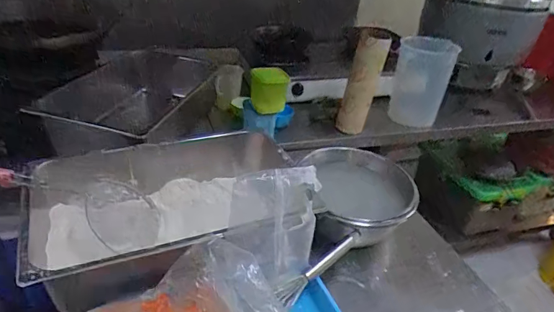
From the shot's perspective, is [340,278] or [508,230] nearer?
[340,278]

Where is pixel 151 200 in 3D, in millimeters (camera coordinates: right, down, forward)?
(-278, 98, 886)

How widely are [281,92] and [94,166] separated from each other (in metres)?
0.510

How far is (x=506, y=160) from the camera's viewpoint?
1.776m

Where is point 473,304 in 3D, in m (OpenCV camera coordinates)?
(0.389, 0.293, 0.792)

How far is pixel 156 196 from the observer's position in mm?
940

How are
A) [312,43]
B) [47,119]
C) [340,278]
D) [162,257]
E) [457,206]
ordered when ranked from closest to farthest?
[162,257]
[340,278]
[47,119]
[312,43]
[457,206]

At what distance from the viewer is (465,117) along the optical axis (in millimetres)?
1708

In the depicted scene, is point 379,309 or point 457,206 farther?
point 457,206

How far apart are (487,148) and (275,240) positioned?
1435 mm

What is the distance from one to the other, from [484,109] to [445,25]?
0.478 metres

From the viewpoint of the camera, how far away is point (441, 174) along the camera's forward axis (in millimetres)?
1821

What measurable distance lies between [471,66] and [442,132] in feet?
1.018

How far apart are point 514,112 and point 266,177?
1.546 m

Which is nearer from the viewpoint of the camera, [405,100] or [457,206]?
[405,100]

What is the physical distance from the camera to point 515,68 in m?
1.633

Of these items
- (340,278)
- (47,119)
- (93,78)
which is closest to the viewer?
(340,278)

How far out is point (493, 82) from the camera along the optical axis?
1.624 metres

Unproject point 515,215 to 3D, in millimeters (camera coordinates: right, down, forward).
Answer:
(1161, 292, 1950)

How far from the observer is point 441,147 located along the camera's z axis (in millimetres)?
1750

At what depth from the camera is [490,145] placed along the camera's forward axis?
5.731 feet

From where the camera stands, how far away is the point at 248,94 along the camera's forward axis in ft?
4.114

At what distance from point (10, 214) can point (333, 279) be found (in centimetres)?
83.2
